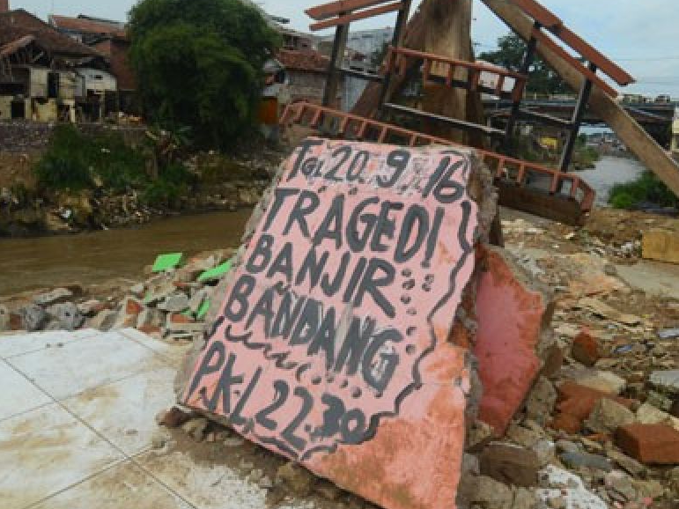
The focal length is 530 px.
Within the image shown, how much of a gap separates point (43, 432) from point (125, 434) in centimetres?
38

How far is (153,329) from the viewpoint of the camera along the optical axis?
416 cm

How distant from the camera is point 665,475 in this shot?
227cm

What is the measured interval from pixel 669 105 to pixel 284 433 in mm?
38855

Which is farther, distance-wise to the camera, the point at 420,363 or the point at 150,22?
the point at 150,22

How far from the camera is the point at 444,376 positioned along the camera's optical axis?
201cm

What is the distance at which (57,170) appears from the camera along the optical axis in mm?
20151

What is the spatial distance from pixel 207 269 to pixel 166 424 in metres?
3.97

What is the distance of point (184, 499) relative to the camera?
7.09 feet

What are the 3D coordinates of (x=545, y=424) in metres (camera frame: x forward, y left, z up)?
(2.64, -1.05, -0.86)

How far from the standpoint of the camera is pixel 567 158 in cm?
276

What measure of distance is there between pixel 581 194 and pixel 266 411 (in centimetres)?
192

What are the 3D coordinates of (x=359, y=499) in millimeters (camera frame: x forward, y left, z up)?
(2092, -86, -929)

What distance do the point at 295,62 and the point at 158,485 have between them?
32.4 metres

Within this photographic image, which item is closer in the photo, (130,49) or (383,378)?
(383,378)

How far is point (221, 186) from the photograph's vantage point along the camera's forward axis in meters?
24.6

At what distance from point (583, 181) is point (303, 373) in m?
1.80

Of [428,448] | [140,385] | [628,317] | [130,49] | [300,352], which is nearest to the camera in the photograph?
[428,448]

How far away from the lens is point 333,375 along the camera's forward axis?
226cm

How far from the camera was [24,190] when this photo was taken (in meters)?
19.1

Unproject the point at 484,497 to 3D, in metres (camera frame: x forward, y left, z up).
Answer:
(2.03, -0.56, -0.92)

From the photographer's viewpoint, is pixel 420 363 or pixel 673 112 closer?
pixel 420 363

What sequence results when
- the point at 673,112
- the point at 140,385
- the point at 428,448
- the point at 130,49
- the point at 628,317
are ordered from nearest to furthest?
the point at 428,448 → the point at 140,385 → the point at 628,317 → the point at 130,49 → the point at 673,112
